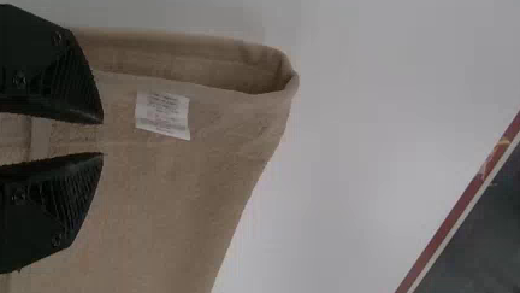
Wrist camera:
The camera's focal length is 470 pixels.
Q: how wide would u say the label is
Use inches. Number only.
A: 1.1
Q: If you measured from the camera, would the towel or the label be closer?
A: label
